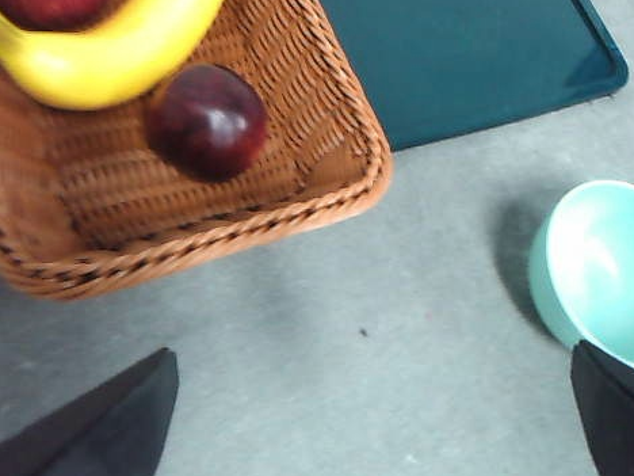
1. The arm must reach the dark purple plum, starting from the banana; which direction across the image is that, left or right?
right
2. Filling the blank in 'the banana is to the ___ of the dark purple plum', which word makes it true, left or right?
left
